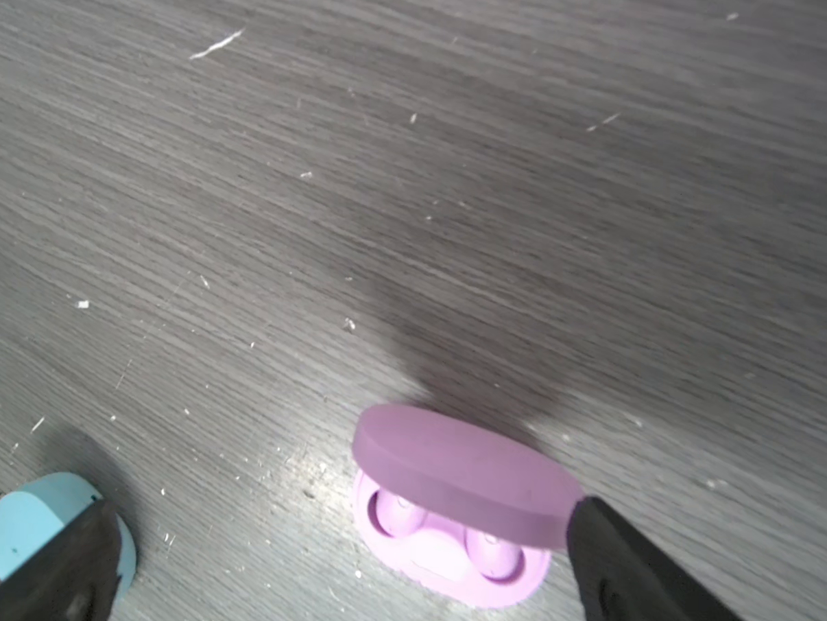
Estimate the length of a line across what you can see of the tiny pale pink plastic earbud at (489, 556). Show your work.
Physical span ≈ 1.4 cm
Edges: (466, 548), (518, 567)
Apparent span = √((518 - 466)² + (567 - 548)²) = 55 px
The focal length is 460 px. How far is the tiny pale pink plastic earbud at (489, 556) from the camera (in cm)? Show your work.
Distance = focal length × physical span / apparent span = 460 × 1.4 / 55 = 11.7 cm
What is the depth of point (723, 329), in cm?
13.4
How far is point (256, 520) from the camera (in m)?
0.177
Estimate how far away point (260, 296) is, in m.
0.176
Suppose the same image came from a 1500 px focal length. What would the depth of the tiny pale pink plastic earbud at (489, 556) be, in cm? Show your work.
Distance = focal length × physical span / apparent span = 1500 × 1.4 / 55 = 38.2 cm
